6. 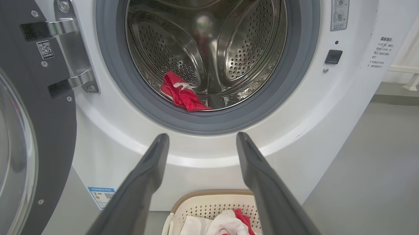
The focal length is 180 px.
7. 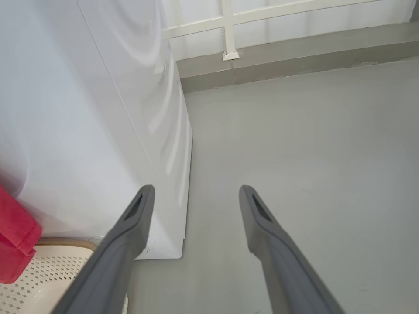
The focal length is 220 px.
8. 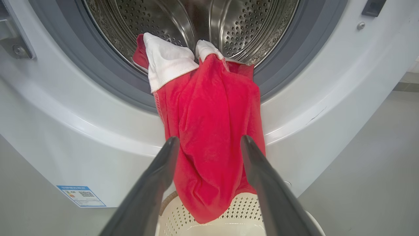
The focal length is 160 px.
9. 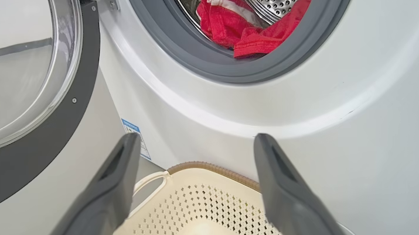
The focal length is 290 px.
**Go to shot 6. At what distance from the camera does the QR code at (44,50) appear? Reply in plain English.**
From the look of it, the QR code at (44,50) is 19.4 cm from the camera.

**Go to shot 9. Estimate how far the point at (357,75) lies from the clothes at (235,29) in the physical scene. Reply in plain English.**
The clothes at (235,29) and the point at (357,75) are 21.6 cm apart.

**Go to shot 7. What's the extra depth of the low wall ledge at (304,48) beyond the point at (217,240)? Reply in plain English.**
Taking the point at (217,240) as the reference, the low wall ledge at (304,48) is farther away by 46.7 cm.

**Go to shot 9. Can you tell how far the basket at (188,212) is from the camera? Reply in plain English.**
Along the camera's viewing axis, the basket at (188,212) is 55.4 cm out.

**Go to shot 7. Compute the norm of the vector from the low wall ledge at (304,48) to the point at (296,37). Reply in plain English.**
The low wall ledge at (304,48) and the point at (296,37) sit about 12.6 cm from each other.

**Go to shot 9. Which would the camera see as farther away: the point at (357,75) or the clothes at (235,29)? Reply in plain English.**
Comparing how far the point at (357,75) and the clothes at (235,29) are from the camera, the farther is the clothes at (235,29).

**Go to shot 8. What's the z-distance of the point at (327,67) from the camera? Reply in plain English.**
Measured from the camera, the point at (327,67) is 20.9 cm away.

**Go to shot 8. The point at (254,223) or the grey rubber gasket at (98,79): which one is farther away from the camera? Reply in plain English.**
Between the point at (254,223) and the grey rubber gasket at (98,79), the one lying at greater depth is the point at (254,223).

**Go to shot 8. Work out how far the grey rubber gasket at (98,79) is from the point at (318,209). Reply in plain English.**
As the crow flies, the grey rubber gasket at (98,79) to the point at (318,209) is 59.7 cm.

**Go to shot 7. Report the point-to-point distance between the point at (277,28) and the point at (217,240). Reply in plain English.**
distance from the point at (277,28) to the point at (217,240) is roughly 95.2 cm

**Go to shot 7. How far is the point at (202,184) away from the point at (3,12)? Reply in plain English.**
The direct distance between the point at (202,184) and the point at (3,12) works out to 48.2 cm.

